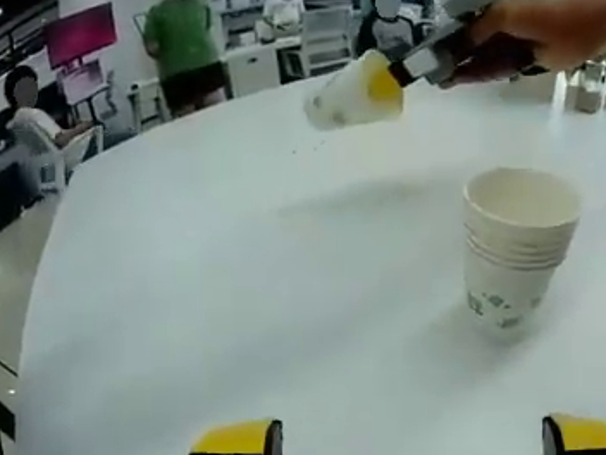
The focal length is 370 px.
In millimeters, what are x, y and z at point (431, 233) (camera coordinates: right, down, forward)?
(131, 6, 357)

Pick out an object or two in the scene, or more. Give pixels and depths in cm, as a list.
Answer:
- white table (193, 305): 34.4 cm

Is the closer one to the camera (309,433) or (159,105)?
(309,433)

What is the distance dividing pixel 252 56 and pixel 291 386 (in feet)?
9.177

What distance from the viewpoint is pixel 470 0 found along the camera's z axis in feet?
0.818

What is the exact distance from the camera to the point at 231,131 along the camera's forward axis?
0.797 m

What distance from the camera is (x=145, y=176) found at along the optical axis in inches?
26.99

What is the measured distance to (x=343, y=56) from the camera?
2.804m

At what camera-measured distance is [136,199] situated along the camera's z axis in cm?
60.1

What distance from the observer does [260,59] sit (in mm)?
2650

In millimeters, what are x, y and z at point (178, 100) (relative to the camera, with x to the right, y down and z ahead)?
(-863, -816, 2213)

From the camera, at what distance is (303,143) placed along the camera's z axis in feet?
2.082

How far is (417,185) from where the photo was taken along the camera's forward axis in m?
0.446

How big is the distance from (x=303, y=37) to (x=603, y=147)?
8.778 feet

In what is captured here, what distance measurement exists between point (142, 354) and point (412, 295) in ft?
0.836

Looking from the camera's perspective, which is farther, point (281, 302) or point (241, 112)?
point (241, 112)

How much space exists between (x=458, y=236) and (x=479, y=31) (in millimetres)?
204
